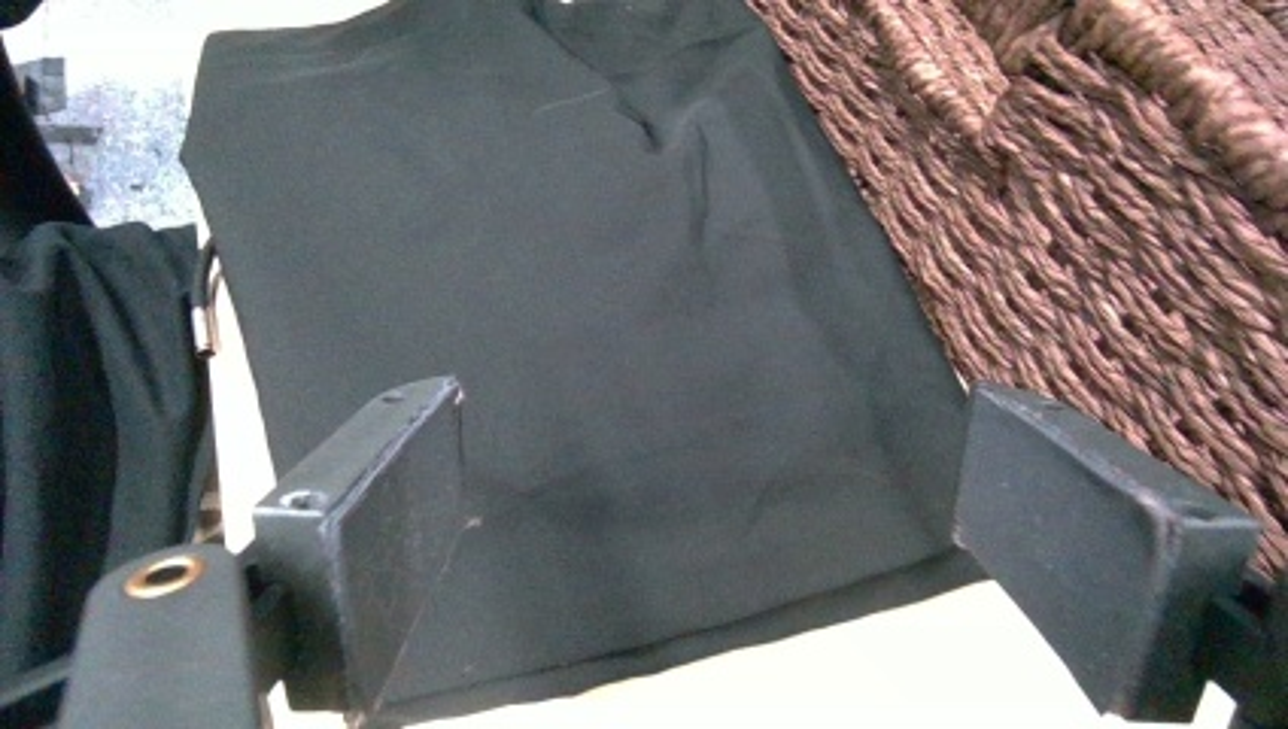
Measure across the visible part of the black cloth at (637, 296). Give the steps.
Real size ≈ 20.8 cm
Opposite edges: (263, 399), (879, 231)
Apparent size = sqrt((879 - 263)^2 + (399 - 231)^2) = 638 px
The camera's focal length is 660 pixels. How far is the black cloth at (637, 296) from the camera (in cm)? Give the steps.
Distance from the camera = focal length * real size / apparent size = 660 * 20.8 / 638 = 21.5 cm
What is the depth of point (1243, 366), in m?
0.140
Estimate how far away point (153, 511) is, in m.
0.252
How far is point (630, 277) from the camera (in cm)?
20.5
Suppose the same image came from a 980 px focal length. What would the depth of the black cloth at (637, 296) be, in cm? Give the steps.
Distance from the camera = focal length * real size / apparent size = 980 * 20.8 / 638 = 31.9 cm
